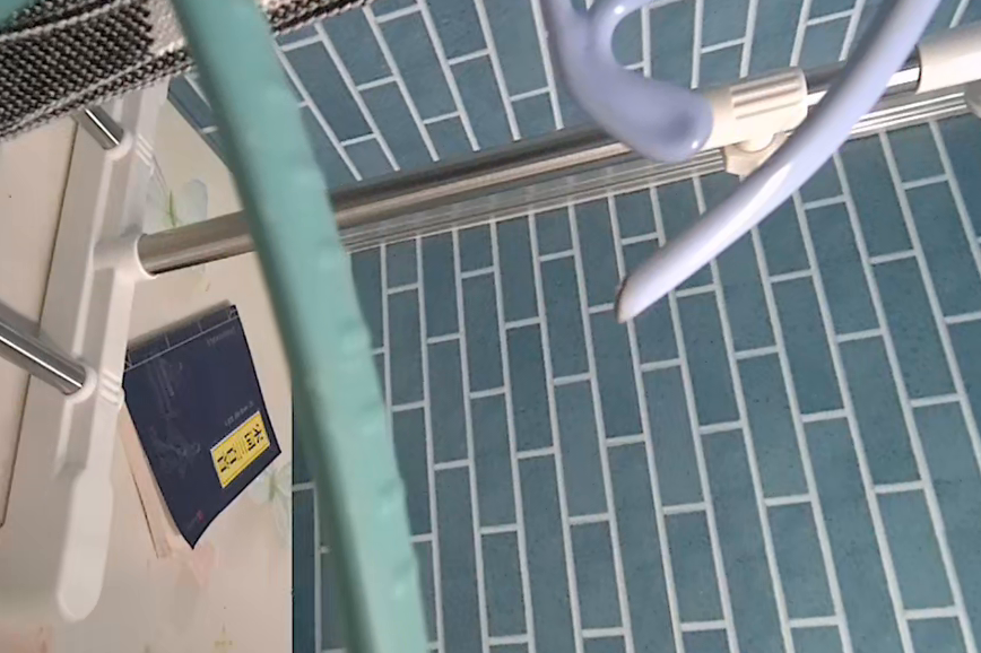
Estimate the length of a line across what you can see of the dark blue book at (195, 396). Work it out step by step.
Actual span ≈ 13.4 cm
Edges: (171, 328), (232, 499)
Span in pixels = sqrt((232 - 171)^2 + (499 - 328)^2) = 182 px
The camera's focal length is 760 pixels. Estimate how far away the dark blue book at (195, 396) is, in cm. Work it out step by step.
Distance = focal length * actual span / span in pixels = 760 * 13.4 / 182 = 56.0 cm
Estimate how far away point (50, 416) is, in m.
0.41
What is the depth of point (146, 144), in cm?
48.8
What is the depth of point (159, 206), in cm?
57.5
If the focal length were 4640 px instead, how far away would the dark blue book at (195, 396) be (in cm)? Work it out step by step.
Distance = focal length * actual span / span in pixels = 4640 * 13.4 / 182 = 341.6 cm
